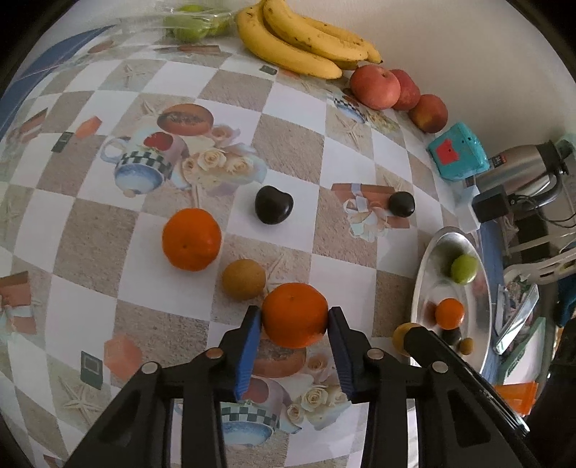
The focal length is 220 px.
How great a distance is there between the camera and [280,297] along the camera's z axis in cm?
11.8

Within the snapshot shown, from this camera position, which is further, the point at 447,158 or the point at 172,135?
the point at 447,158

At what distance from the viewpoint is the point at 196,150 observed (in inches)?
5.95

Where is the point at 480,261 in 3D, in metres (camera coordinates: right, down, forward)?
(0.278, 0.012, 0.238)

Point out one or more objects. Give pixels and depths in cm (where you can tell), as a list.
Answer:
- teal box [457,151]: 24.8 cm
- orange [294,309]: 11.5 cm
- brown round fruit [244,279]: 12.7 cm
- steel flask [518,169]

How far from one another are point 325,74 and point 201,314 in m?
0.30

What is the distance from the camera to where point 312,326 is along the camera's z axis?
115 millimetres

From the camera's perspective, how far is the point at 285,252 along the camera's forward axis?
16.2cm

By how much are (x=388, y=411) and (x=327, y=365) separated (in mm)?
116

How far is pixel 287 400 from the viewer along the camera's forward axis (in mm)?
137

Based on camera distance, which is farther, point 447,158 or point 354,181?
point 447,158

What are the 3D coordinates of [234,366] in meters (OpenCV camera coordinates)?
(-0.021, 0.041, 0.071)

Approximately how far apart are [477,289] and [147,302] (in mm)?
400

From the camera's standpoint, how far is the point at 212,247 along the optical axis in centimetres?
11.9

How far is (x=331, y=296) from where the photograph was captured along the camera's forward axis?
16.8cm

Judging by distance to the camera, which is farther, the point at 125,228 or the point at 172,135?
the point at 172,135

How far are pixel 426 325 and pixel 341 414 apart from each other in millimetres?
136

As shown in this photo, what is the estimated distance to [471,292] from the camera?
25.3 centimetres
